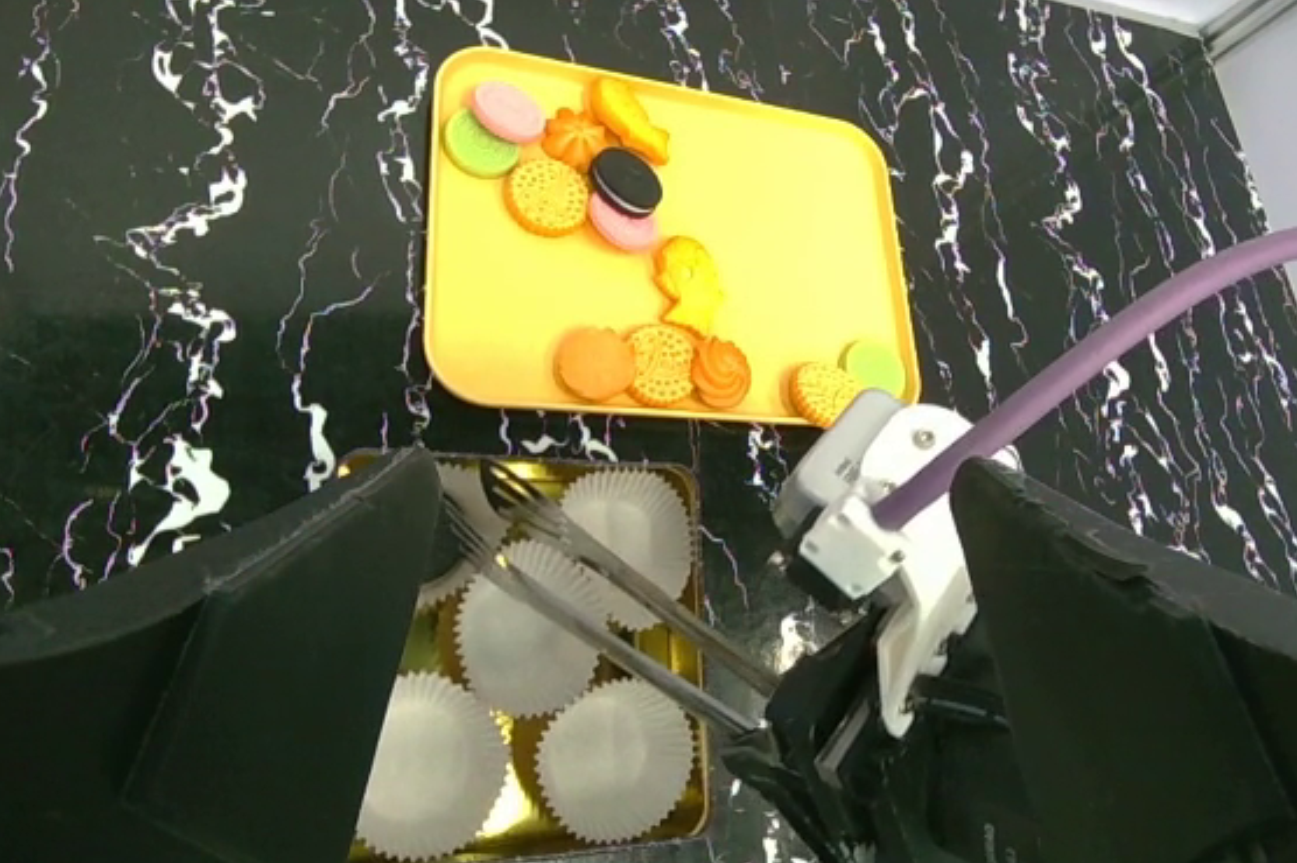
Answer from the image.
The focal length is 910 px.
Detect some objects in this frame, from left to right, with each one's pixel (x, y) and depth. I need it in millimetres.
white paper cupcake liner: [442, 759], 383 mm
white paper cupcake liner: [460, 483], 426 mm
green round cookie: [479, 152], 513 mm
pink macaron: [505, 110], 522 mm
white paper cupcake liner: [514, 658], 405 mm
orange round cookie: [547, 197], 517 mm
orange flower-shaped cookie: [575, 138], 537 mm
orange round cookie: [596, 365], 489 mm
white paper cupcake liner: [617, 761], 410 mm
black sandwich cookie: [621, 180], 531 mm
pink macaron: [631, 234], 527 mm
white paper cupcake liner: [638, 514], 450 mm
orange round cookie: [663, 353], 513 mm
orange round cookie: [719, 374], 516 mm
yellow tray: [794, 211], 603 mm

